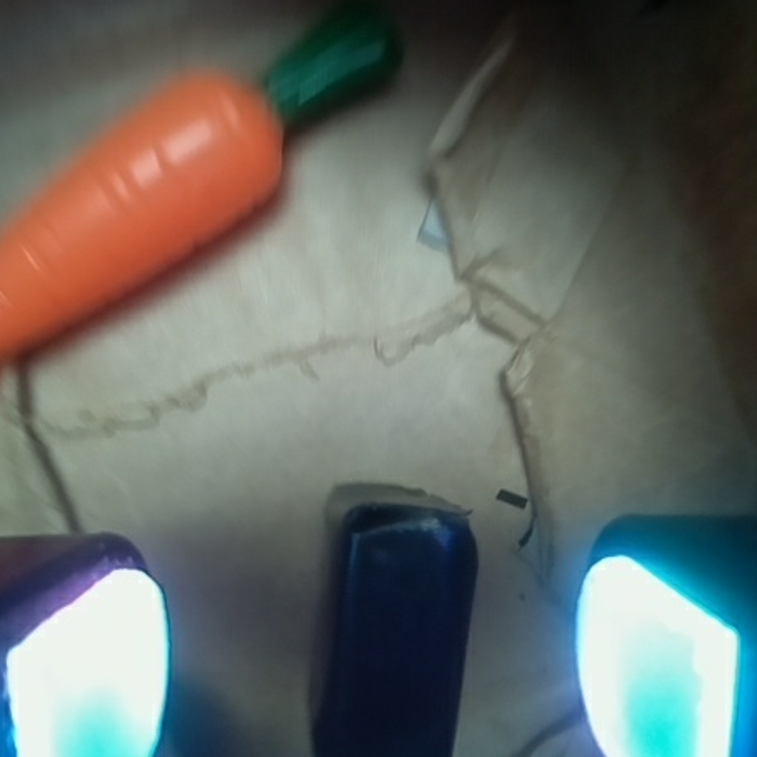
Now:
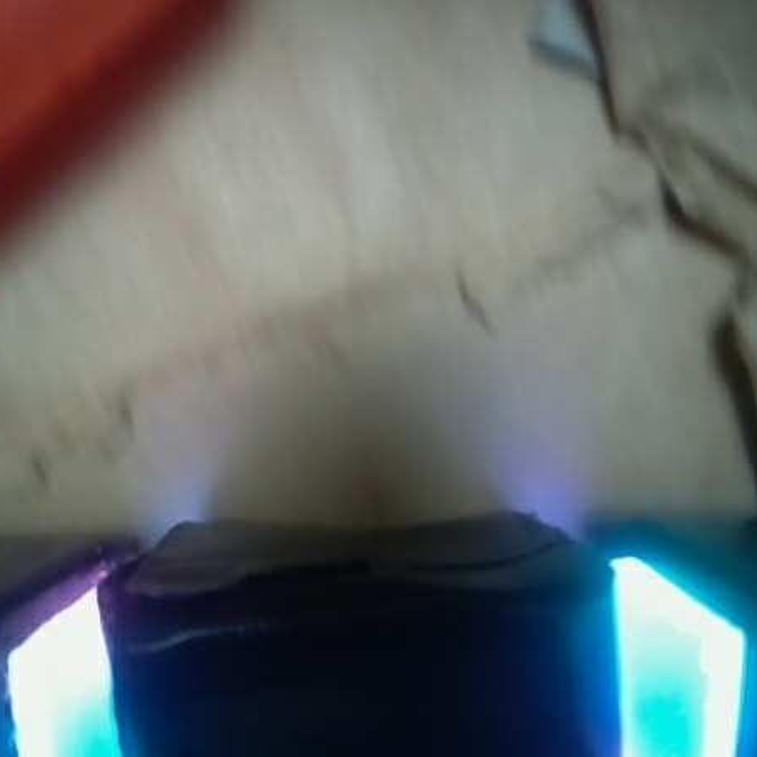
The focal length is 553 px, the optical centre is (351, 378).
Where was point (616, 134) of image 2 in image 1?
[456, 280]
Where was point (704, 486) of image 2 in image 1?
[491, 457]
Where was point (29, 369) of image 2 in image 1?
[158, 366]
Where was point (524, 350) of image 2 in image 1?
[402, 380]
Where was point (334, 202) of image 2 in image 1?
[316, 301]
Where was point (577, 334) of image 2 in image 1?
[430, 374]
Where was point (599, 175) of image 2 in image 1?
[446, 299]
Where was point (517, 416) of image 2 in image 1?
[397, 412]
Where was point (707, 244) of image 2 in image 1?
[499, 336]
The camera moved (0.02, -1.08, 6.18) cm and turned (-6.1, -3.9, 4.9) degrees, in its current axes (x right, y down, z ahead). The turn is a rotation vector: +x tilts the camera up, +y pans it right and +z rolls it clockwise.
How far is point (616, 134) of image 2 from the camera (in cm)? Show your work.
Same point in image 1: (456, 280)
Lens distortion: too large to triangulate
Depth by eye ≈ 6.0 cm
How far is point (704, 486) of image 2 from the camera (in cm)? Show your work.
Same point in image 1: (491, 457)
Lens distortion: too large to triangulate
Depth by eye ≈ 6.1 cm
